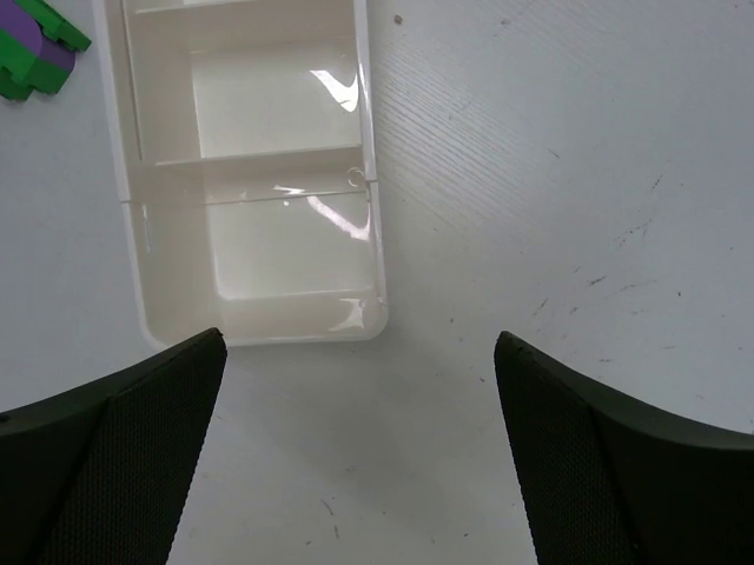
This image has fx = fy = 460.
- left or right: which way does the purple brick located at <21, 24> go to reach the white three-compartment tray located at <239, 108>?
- right
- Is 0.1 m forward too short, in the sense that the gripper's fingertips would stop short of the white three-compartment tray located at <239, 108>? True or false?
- true
